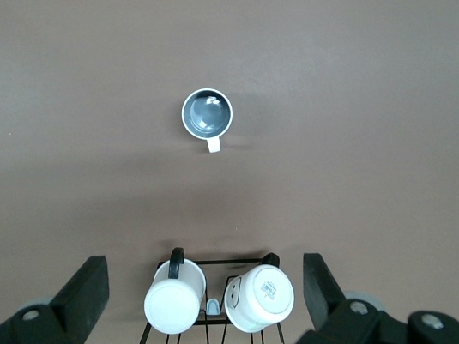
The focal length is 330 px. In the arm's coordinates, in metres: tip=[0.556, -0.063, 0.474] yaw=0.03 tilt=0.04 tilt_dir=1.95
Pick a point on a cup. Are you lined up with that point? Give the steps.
Cup: pixel (177, 290)
Where the gripper would land: (223, 151)
Error right in the image ≈ -0.071 m
Error up in the image ≈ -0.201 m
Image right, in the arm's axes = (cos(yaw), sin(yaw)) = (cos(0.03), sin(0.03)) = (1.000, 0.030)
Image up, in the arm's axes = (-sin(yaw), cos(yaw)) = (-0.030, 1.000)
Move = error right * image right + error up * image up = -0.071 * (1.000, 0.030) + (-0.201) * (-0.030, 1.000) = (-0.065, -0.203) m
New position = tip + move = (0.556, -0.063) + (-0.065, -0.203) = (0.491, -0.266) m
Distance to move = sqrt((-0.065)^2 + (-0.203)^2) = 0.213 m
Lined up (within 0.02 m)? 0.213 >= 0.02, so no
